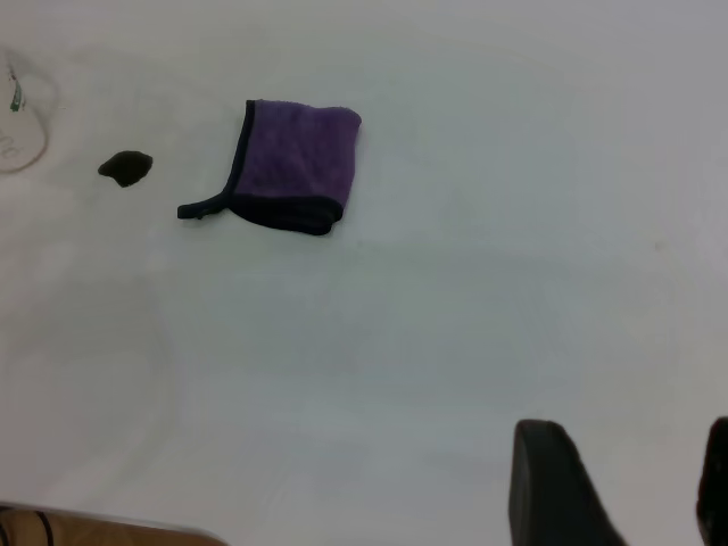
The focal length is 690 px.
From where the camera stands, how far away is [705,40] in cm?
67.0

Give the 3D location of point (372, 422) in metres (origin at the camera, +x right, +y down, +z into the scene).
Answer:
(0.010, 0.100, 0.481)

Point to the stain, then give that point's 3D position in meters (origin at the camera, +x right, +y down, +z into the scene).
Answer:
[126,168], at (-0.198, -0.095, 0.599)

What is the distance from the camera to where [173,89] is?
0.65m

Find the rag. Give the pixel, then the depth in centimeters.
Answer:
[294,166], 58.3 centimeters

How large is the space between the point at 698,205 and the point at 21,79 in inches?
24.16

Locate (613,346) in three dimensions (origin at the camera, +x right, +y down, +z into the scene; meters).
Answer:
(0.187, 0.049, 0.508)

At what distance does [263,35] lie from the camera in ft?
2.24

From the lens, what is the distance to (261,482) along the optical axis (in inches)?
18.16

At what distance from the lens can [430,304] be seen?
1.731 feet

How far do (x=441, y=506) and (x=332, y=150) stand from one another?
30.3cm

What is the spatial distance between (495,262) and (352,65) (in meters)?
0.25

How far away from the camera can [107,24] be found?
0.69 metres

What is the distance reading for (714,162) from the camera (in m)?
0.59

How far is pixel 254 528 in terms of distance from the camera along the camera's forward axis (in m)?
0.45

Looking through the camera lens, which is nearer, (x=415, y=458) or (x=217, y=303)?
(x=415, y=458)

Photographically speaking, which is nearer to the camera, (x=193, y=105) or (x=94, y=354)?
(x=94, y=354)

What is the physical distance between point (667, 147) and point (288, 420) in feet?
1.31
